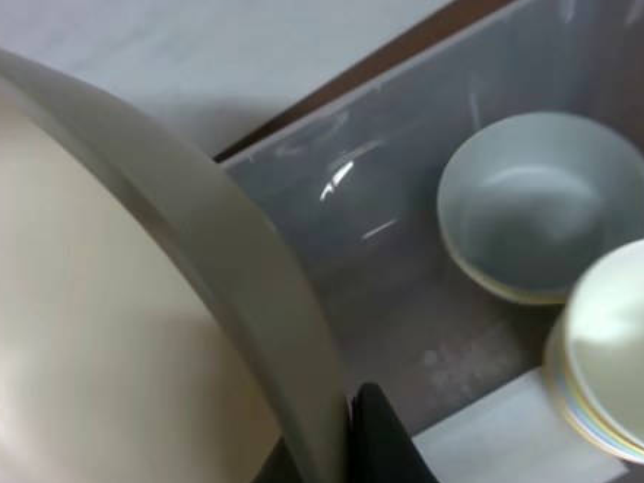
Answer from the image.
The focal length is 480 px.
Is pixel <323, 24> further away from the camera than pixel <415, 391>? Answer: yep
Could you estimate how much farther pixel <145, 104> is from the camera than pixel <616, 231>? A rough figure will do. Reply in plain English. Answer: The depth of pixel <145, 104> minus the depth of pixel <616, 231> comes out to 10 cm.
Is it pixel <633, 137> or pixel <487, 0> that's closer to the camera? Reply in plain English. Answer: Between pixel <633, 137> and pixel <487, 0>, the one more in the foreground is pixel <633, 137>.
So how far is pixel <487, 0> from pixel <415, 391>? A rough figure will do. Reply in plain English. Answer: The distance separating pixel <487, 0> and pixel <415, 391> is roughly 35 cm.
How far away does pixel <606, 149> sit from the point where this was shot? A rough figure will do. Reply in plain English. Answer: From where the picture was taken, pixel <606, 149> is about 27 cm away.
